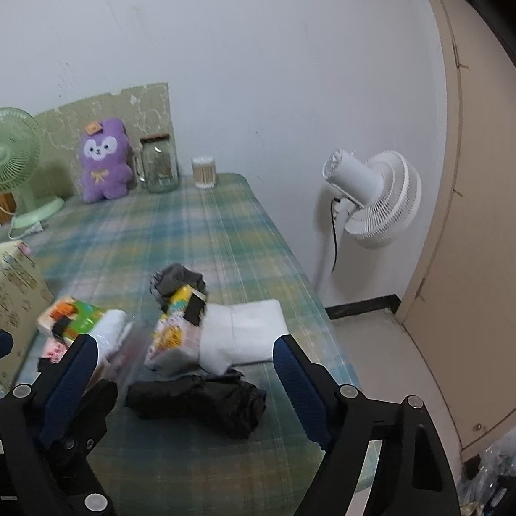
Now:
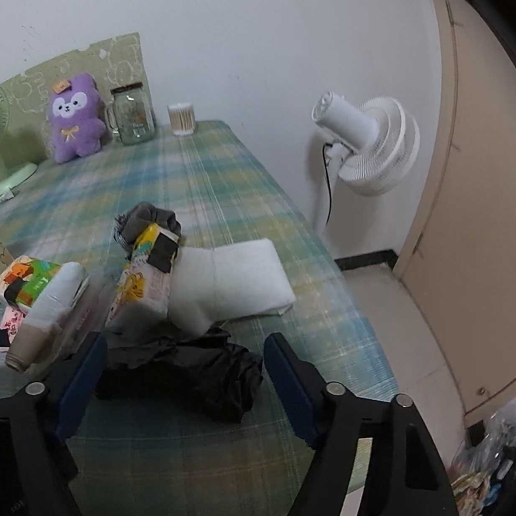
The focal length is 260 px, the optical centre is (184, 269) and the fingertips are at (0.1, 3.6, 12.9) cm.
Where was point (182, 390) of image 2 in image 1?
[205, 414]
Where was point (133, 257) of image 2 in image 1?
[170, 311]
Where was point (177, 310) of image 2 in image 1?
[204, 355]
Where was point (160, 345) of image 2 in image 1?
[193, 380]
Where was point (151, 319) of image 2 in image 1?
[185, 361]
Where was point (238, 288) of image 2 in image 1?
[251, 340]
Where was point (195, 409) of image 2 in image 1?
[214, 428]
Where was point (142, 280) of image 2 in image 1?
[180, 332]
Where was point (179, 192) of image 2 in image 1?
[202, 249]
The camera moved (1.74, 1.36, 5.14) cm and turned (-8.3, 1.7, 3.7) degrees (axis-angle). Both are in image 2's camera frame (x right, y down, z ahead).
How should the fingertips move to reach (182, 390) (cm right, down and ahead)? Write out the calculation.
Match in image 1: (205, 414)
Lens distortion: too large to triangulate
Depth by eye ≈ 12.2 cm
Right of the camera ≈ -0.1 cm
Down from the camera ≈ 6.2 cm
From the fingertips = (right, down, depth) - fingertips = (-0.1, 6.2, 12.2) - (0.1, 3.6, 12.9) = (-0.2, 2.6, -0.7) cm
Would closing now pinch that exact spot? no
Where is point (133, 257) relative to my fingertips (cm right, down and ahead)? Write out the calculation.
Match in image 1: (170, 311)
Lens distortion: small
Without the rotation = (170, 311) rotated by (8.3, -1.7, -3.7) degrees = (164, 274)
Parallax in x = 164 - 133 = 31 px
Pixels from centre = 164 - 184 = -20 px
Depth = (focal length * move right - pixels from centre * move ahead) / parallax = (260 * 1.74 - (-20) * 5.14) / 31 = (452.4 - (-102.8)) / 31 = 555.2 / 31 = 17.9 cm
Right of the camera = (x - centre x) * depth / focal length = (133 - 184) * 17.9 / 260 = -3.5 cm
Down from the camera = (y - centre y) * depth / focal length = (257 - 269) * 17.9 / 260 = -0.8 cm
From the fingertips = (right, down, depth) - fingertips = (-3.5, -0.8, 17.9) - (0.1, 3.6, 12.9) = (-3.6, -4.4, 5.0) cm
Would closing now pinch that exact spot? no
